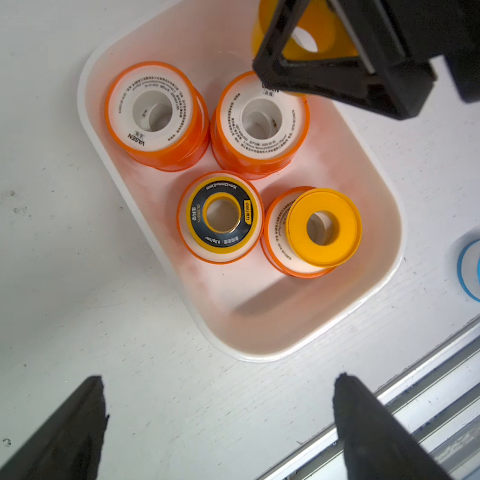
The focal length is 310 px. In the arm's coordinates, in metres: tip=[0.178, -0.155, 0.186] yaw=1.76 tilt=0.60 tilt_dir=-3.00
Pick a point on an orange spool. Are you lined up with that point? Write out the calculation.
Orange spool: pixel (156, 110)
Spot straight below the gripper: (225, 307)
Offset right in the picture ≈ -0.056 m
Offset up in the picture ≈ 0.149 m
Picture right, in the arm's axes = (cos(yaw), sin(yaw)) = (cos(1.76), sin(1.76)) = (-0.188, 0.982)
Picture up, in the arm's axes = (-sin(yaw), cos(yaw)) = (-0.982, -0.188)
Move = offset right × picture right + offset up × picture up = -0.056 × (-0.188, 0.982) + 0.149 × (-0.982, -0.188) = (-0.136, -0.083) m
Goal = tip + move = (0.178, -0.155) + (-0.136, -0.083) = (0.042, -0.238) m
Length of the move = √((-0.136)² + (-0.083)²) = 0.159 m
Lined up (within 0.02 m)? 0.159 ≥ 0.02, so no
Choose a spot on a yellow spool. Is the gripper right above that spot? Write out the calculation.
Yellow spool: pixel (323, 211)
Spot straight below the gripper: (225, 307)
Offset right in the picture ≈ 0.075 m
Offset up in the picture ≈ 0.072 m
Picture right, in the arm's axes = (cos(yaw), sin(yaw)) = (cos(1.76), sin(1.76)) = (-0.188, 0.982)
Picture up, in the arm's axes = (-sin(yaw), cos(yaw)) = (-0.982, -0.188)
Move = offset right × picture right + offset up × picture up = 0.075 × (-0.188, 0.982) + 0.072 × (-0.982, -0.188) = (-0.085, 0.060) m
Goal = tip + move = (0.178, -0.155) + (-0.085, 0.060) = (0.093, -0.095) m
Length of the move = √((-0.085)² + 0.060²) = 0.104 m
Lined up (within 0.02 m)? 0.104 ≥ 0.02, so no
